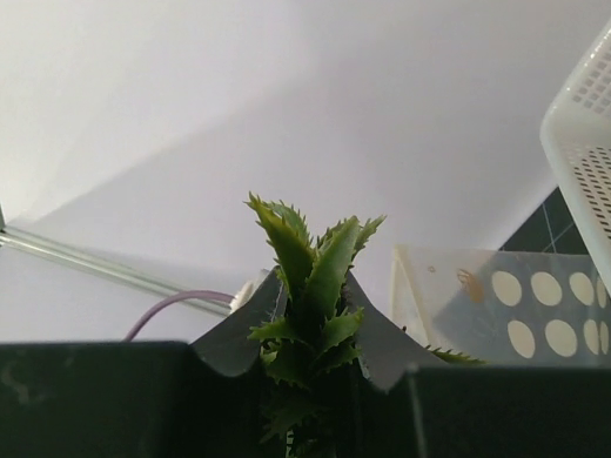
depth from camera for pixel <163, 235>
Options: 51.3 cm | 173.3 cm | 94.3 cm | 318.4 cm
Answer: 94.3 cm
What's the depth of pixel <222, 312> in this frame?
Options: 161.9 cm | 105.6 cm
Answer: 105.6 cm
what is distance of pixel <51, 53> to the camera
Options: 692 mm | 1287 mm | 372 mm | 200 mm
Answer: 692 mm
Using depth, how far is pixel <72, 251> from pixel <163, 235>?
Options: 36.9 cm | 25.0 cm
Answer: 25.0 cm
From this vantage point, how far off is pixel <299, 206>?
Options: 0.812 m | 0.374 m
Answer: 0.812 m
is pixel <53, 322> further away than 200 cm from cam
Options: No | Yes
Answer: No
